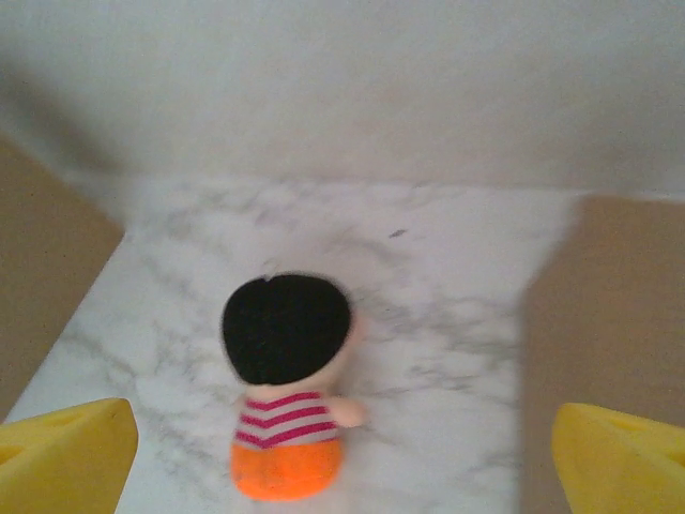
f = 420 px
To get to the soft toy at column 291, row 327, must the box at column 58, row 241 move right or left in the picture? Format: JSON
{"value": "right"}
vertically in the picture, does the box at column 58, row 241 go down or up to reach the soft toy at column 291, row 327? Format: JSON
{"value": "down"}
